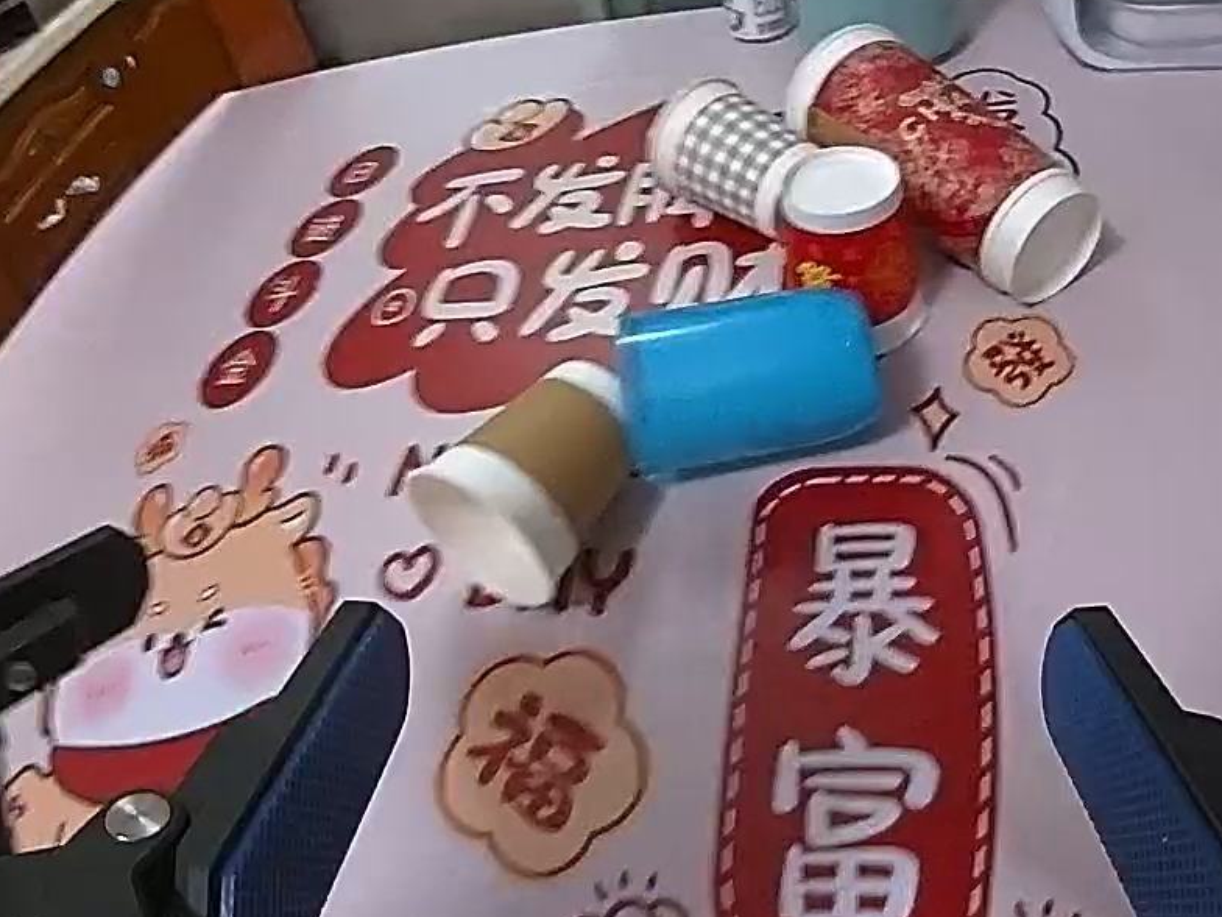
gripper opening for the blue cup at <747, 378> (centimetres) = 7
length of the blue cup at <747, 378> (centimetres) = 10
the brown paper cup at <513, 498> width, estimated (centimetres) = 6
